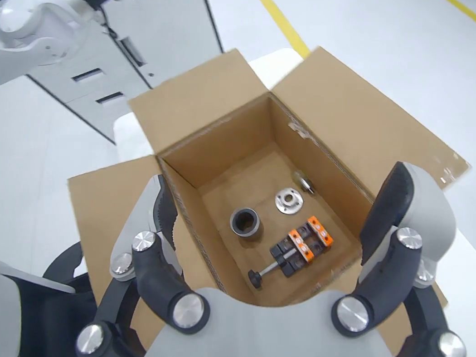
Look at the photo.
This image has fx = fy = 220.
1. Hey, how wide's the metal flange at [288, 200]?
2 in.
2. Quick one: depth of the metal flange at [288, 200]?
18 in.
